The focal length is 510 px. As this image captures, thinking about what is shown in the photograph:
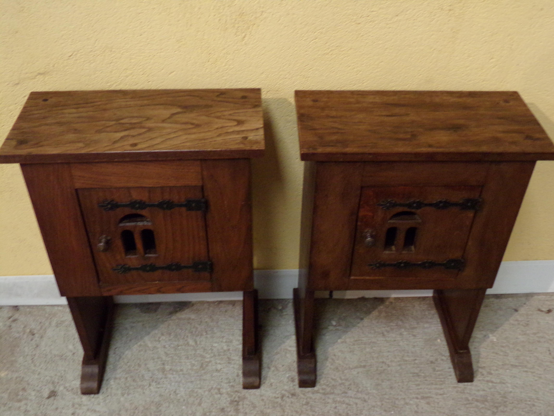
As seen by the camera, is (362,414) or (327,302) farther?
(327,302)

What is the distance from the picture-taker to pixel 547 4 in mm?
1107

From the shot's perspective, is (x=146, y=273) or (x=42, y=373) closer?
(x=146, y=273)

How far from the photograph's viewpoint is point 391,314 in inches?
61.4

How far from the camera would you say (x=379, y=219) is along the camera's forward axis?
3.51 ft

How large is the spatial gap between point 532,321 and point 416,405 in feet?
1.64

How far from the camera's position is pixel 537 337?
1.49 metres

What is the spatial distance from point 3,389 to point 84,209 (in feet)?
2.19

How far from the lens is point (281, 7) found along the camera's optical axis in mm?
1097

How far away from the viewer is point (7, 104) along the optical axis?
3.92ft

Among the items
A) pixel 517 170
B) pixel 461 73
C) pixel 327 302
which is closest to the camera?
pixel 517 170

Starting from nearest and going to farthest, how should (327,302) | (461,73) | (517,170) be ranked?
(517,170) → (461,73) → (327,302)

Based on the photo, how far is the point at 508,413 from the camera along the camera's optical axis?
1.31 m

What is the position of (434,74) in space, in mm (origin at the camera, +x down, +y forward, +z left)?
(-316, 1199, -374)

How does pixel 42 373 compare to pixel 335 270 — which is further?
pixel 42 373

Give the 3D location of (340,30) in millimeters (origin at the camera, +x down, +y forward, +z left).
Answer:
(-395, 1132, -142)

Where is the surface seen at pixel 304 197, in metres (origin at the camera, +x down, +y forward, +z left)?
(-0.03, 1.29, -0.07)

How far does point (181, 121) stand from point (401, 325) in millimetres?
921

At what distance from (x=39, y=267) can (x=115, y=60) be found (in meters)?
0.71

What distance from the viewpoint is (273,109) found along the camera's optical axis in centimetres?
123

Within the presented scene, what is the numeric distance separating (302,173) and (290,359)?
0.53m

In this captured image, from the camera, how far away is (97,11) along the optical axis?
1086mm

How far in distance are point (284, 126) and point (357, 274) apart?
404 millimetres
